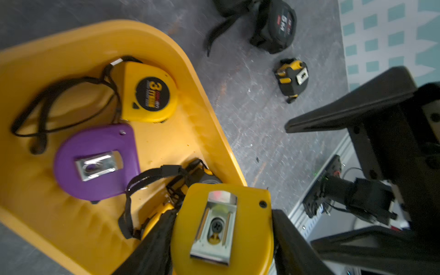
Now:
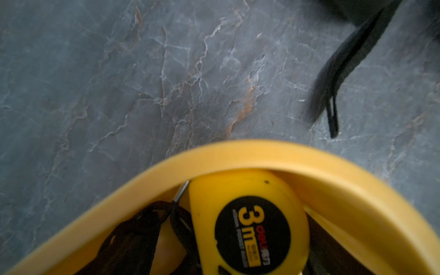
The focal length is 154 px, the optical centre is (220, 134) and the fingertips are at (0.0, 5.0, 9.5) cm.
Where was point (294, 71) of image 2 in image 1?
[198, 24]
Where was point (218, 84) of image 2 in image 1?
[160, 10]
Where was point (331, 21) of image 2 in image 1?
[215, 11]
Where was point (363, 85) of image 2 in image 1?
[223, 44]
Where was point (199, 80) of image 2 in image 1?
[149, 2]
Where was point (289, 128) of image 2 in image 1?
[192, 49]
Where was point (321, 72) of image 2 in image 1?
[208, 30]
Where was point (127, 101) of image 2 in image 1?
out of view
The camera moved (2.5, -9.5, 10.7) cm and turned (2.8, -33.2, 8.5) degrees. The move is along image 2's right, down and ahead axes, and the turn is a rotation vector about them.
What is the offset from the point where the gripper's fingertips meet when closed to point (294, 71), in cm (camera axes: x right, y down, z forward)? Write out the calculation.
In image 1: (198, 24)
Lens distortion: small, but non-square pixels can throw off triangulation
Depth ≈ 9.5 cm
Right of the camera ≈ 4.6 cm
Down from the camera ≈ -3.6 cm
From the fingertips = (right, down, depth) - fingertips = (4.6, -3.6, 9.5) - (0.0, 5.0, 9.5) = (4.6, -8.6, 0.0) cm
Between the fingers? no
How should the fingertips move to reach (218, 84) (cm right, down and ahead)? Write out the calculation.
In image 1: (160, 10)
Lens distortion: small, but non-square pixels can throw off triangulation
Depth ≈ 9.6 cm
Right of the camera ≈ -0.1 cm
Down from the camera ≈ -2.9 cm
From the fingertips = (right, down, depth) - fingertips = (-0.1, -2.9, 9.6) - (0.0, 5.0, 9.5) = (-0.1, -7.9, 0.1) cm
Between the fingers? no
